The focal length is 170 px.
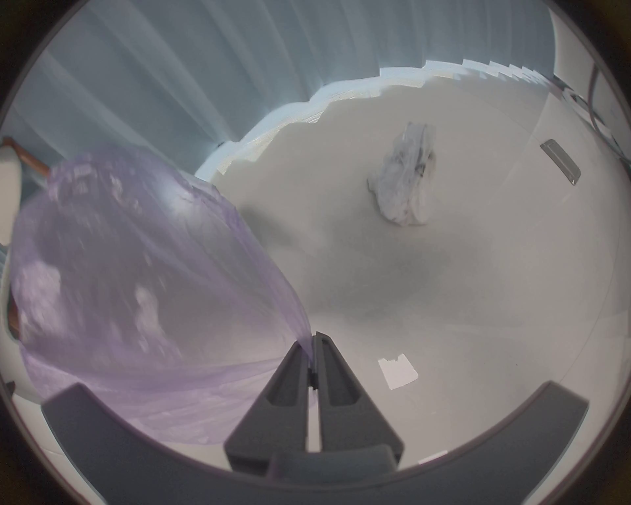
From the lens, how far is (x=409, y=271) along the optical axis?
185 millimetres

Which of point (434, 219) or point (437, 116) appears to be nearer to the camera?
point (434, 219)

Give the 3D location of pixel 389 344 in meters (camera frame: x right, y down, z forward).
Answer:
(0.082, 0.101, 0.165)

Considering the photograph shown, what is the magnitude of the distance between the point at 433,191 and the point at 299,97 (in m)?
0.430

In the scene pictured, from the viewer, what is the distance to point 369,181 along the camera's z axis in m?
0.236

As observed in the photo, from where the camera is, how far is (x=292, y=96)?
0.371m

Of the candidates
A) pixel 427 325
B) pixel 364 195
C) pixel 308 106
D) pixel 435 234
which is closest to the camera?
pixel 427 325

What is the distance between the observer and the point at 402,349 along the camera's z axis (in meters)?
0.158

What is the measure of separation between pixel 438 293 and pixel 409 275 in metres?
0.040

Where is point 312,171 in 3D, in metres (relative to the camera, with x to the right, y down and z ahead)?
(-0.006, -0.153, 0.303)

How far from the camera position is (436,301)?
0.163 meters

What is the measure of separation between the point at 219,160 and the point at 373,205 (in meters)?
0.534

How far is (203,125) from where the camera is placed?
370 mm

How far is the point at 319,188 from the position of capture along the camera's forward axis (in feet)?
0.914

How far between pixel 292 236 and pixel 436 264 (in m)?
0.203

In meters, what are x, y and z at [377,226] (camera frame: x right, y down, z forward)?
(0.083, -0.036, 0.220)

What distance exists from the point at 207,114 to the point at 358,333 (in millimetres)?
574

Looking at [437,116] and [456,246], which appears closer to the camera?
[456,246]

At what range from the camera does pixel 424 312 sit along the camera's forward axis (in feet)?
0.537

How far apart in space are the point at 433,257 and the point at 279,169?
33.0 centimetres

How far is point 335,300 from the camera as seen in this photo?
204 millimetres

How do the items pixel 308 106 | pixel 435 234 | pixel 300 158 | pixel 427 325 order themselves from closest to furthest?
pixel 427 325 → pixel 435 234 → pixel 300 158 → pixel 308 106
